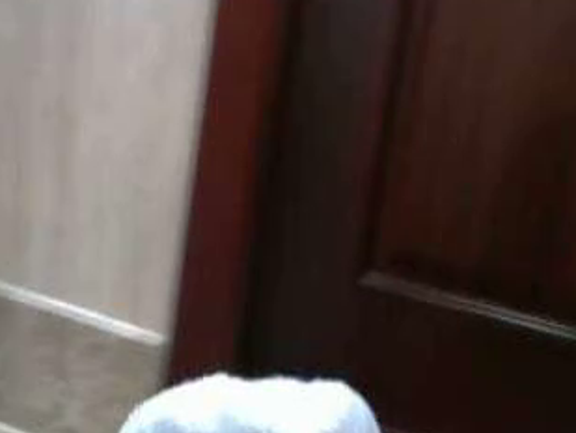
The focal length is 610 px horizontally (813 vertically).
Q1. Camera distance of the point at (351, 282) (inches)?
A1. 29.9 in

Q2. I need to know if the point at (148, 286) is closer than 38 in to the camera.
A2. yes

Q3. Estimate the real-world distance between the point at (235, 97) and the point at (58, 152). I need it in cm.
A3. 21.8 cm

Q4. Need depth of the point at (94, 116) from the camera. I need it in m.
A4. 0.700 m

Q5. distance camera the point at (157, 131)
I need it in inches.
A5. 27.2 in

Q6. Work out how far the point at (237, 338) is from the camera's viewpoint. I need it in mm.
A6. 686 mm

